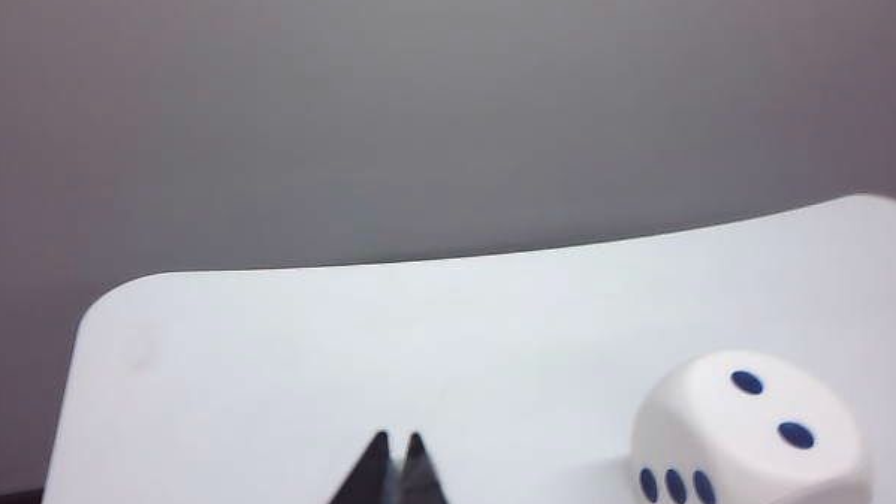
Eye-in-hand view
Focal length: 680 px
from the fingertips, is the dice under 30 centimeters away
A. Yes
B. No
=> A. Yes
